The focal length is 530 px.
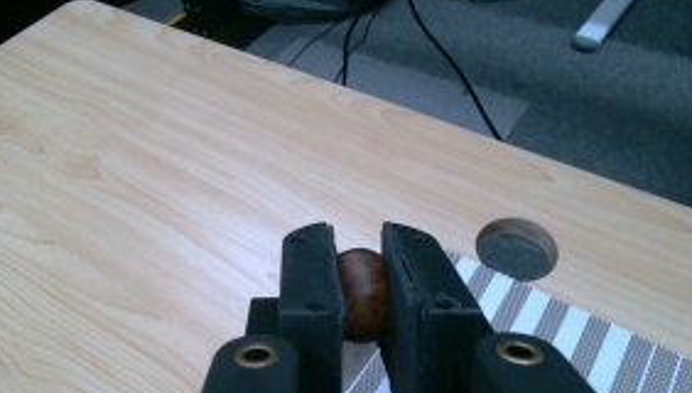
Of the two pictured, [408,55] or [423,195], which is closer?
[423,195]

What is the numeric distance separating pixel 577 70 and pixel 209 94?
1.25m

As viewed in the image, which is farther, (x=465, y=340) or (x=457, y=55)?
(x=457, y=55)

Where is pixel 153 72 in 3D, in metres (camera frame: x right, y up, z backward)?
(-0.179, 0.115, -0.490)

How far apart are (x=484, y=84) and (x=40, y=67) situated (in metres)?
1.16

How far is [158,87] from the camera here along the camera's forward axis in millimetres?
475

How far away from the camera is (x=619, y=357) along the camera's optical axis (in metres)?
0.29

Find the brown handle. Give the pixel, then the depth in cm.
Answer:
(361, 293), 9.7 cm

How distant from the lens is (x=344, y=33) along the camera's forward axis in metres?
1.64

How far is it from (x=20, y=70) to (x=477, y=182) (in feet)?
1.46

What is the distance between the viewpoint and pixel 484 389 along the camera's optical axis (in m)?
0.07

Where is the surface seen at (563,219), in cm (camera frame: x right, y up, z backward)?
(14.0, -1.6, -35.5)

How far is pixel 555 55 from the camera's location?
1.51m

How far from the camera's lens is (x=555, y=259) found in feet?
1.12

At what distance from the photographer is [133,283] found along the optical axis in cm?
33.8

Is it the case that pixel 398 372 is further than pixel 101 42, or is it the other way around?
pixel 101 42

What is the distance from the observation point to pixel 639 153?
49.18 inches
